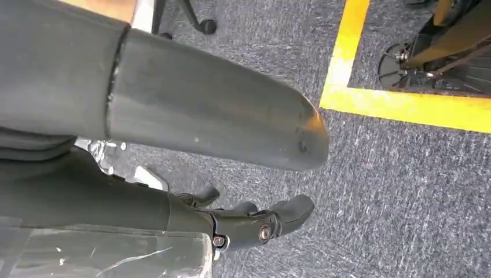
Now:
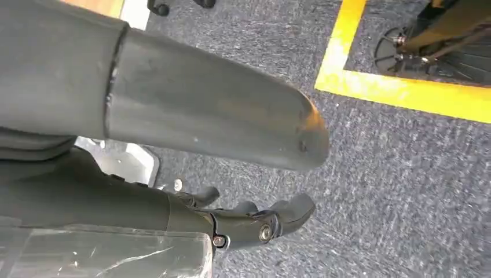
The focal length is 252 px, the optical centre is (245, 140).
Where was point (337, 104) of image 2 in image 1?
[343, 122]
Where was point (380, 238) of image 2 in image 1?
[400, 260]
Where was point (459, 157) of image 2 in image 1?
[477, 171]
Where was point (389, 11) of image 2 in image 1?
[389, 28]
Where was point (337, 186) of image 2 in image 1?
[350, 206]
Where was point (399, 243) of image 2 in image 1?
[422, 265]
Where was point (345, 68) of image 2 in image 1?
[349, 85]
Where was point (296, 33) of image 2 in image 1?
[297, 54]
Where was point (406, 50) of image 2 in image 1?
[409, 65]
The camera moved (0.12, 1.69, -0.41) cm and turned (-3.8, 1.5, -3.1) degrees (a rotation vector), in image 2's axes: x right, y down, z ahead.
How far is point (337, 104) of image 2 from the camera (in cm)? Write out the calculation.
Match in image 1: (343, 122)
Lens distortion: small
With the camera's turn undone = (343, 122) rotated by (3.8, -1.5, 3.1) degrees = (337, 111)
Parallax in y = 111 - 104 = 7 px, too small to triangulate
Estimated depth ≈ 60.9 cm
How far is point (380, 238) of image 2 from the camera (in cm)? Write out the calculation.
Match in image 1: (400, 260)
Lens distortion: small
With the camera's turn undone = (400, 260) rotated by (3.8, -1.5, 3.1) degrees = (381, 246)
Parallax in y = 246 - 238 = 8 px, too small to triangulate
Estimated depth ≈ 52.9 cm
